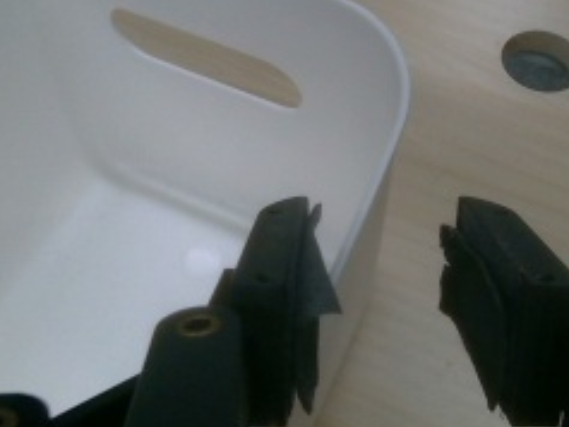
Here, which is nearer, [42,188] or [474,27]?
[42,188]

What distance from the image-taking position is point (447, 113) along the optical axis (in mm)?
295

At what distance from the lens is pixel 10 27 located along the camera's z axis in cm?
23.0

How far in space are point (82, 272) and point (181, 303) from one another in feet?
0.177

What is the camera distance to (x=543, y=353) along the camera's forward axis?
0.071 m

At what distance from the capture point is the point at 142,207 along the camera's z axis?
283 millimetres

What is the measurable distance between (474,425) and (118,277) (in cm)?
18.2

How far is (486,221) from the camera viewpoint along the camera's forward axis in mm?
86

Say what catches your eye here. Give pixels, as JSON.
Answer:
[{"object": "wall", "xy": [373, 229]}]

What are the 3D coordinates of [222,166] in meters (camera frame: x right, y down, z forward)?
(-0.030, -0.023, 0.257)

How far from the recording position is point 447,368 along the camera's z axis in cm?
23.5

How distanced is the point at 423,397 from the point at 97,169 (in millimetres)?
204

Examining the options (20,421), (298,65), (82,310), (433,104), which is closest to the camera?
(20,421)

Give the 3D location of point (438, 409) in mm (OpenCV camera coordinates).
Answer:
(69, 87, 228)

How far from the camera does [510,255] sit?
75 mm

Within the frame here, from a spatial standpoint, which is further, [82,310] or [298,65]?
[82,310]

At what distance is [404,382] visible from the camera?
23.5 cm

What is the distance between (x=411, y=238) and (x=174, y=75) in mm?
139
